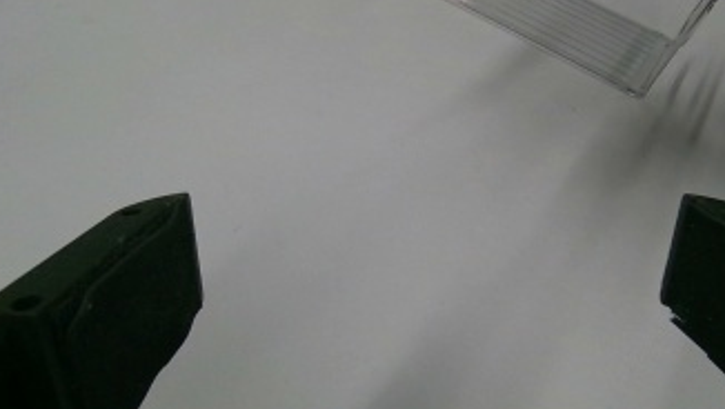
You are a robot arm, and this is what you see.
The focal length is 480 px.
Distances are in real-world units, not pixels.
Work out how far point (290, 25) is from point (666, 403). About 267 mm, straight-line.
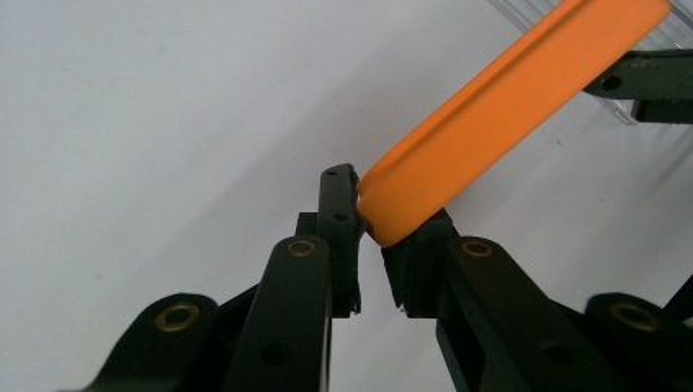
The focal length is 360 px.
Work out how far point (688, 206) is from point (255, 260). About 290 mm, straight-line.
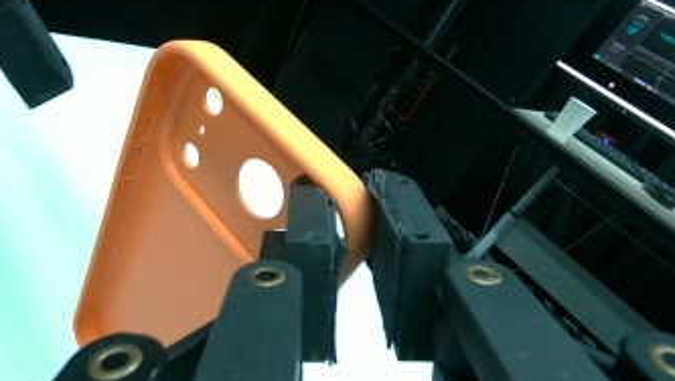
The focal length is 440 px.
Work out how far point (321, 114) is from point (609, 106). About 969 mm, straight-line.
